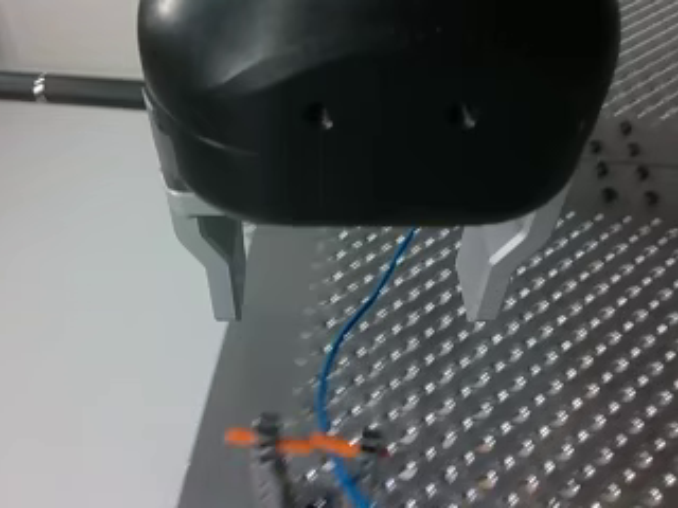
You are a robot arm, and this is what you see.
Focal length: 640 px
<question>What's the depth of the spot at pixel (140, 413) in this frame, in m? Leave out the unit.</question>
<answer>0.370</answer>
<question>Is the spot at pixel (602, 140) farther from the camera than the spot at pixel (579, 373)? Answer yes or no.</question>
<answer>yes</answer>
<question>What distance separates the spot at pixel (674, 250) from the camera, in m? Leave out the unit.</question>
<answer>0.451</answer>
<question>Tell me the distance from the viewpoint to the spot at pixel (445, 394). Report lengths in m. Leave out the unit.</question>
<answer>0.360</answer>
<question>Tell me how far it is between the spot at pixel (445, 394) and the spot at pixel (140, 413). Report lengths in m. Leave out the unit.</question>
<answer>0.177</answer>
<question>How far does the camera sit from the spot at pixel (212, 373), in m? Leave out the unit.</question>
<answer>0.367</answer>
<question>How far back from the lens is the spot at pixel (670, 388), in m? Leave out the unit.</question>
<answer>0.370</answer>
